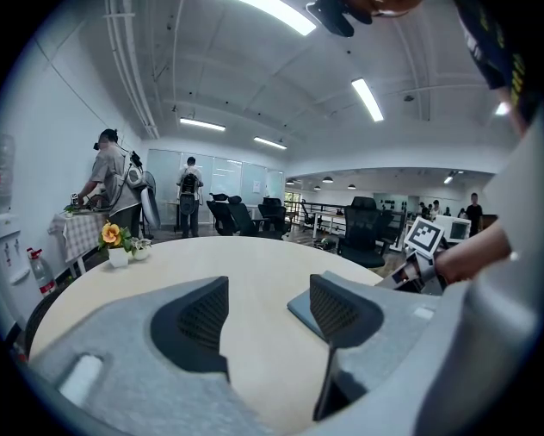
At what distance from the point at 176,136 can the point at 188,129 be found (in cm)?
45.1

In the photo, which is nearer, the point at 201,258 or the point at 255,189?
the point at 201,258

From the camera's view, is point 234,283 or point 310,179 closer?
point 234,283

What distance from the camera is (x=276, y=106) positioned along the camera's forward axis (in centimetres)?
296.8

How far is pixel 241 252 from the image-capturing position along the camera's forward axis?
0.565 metres

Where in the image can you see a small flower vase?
(117, 242)

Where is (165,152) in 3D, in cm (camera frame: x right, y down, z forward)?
(-324.5, -196.3, 302.6)

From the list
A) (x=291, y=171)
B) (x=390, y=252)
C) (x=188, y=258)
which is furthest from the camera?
(x=291, y=171)

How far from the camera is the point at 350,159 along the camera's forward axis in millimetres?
3392

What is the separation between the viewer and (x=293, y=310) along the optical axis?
251 mm

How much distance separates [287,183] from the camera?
557.0 centimetres

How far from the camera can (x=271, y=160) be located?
5.232 m

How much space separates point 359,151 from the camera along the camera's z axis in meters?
3.156

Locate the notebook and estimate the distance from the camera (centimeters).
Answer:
(300, 308), 25.1 centimeters

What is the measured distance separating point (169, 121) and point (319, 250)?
5.165 metres

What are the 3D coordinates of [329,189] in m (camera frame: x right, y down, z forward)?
(2.650, -1.287, 5.639)

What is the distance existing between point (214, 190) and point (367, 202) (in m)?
4.233

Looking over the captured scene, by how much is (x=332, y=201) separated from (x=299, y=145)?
294.7cm

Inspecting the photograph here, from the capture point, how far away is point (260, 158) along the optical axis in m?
4.923
